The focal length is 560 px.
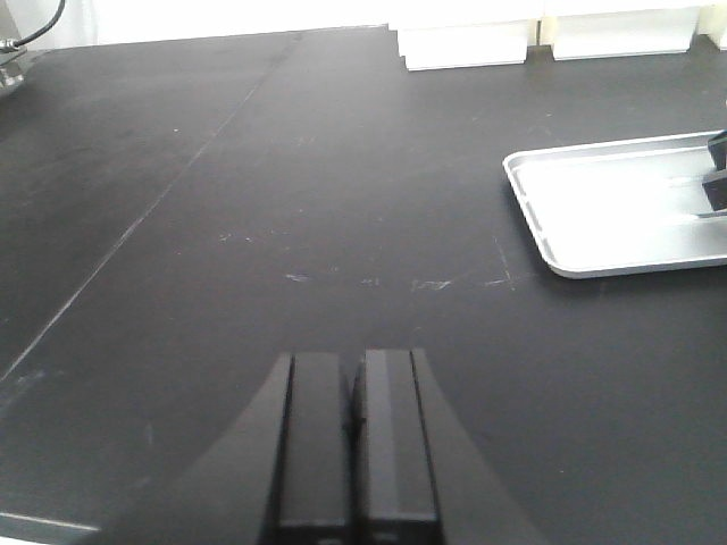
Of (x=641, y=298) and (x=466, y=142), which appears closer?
(x=641, y=298)

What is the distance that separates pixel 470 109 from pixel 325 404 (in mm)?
475

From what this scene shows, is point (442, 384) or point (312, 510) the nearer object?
point (312, 510)

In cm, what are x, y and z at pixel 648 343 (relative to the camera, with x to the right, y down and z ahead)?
(14.6, 4.6, 27.8)

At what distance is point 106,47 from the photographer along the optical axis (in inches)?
35.73

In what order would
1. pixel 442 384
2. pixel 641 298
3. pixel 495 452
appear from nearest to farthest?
pixel 495 452
pixel 442 384
pixel 641 298

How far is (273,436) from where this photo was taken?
0.278 ft

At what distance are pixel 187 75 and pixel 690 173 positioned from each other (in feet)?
1.94

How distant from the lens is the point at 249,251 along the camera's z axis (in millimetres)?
389

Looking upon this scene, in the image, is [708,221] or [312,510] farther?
[708,221]

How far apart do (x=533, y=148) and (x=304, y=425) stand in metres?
0.41

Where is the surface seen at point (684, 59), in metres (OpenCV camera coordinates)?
(0.327, -0.187, 0.554)

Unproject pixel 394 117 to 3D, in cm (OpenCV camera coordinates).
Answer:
(4.1, -12.7, 53.9)

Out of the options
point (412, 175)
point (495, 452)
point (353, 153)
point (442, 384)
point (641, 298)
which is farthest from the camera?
point (353, 153)

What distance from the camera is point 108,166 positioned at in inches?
21.19

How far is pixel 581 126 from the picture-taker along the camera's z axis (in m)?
0.47

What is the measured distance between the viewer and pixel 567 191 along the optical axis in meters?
0.39

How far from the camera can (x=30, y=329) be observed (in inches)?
13.91

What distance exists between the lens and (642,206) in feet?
1.19

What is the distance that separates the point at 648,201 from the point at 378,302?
7.47 inches

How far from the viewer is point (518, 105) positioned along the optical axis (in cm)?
52.2

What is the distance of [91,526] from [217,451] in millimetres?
204

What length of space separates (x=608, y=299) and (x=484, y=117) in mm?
254
